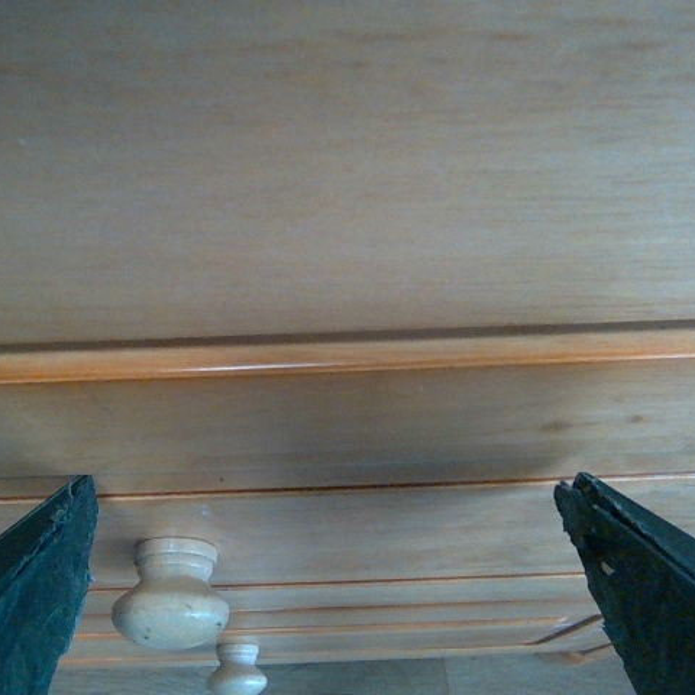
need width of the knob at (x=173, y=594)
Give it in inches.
0.8

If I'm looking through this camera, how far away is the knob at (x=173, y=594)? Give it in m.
0.114

